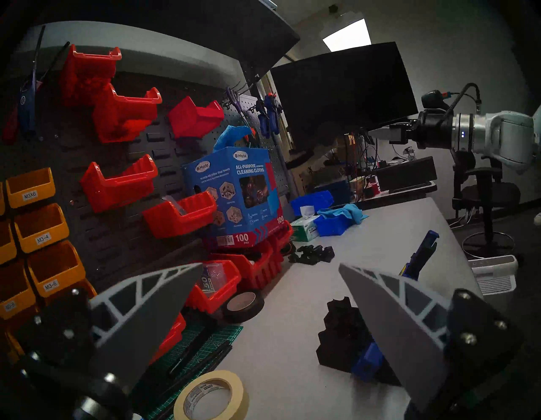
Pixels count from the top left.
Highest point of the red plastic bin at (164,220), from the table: 307 mm.
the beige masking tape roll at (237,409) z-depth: 232 mm.
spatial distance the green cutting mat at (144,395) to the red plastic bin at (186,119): 642 mm.
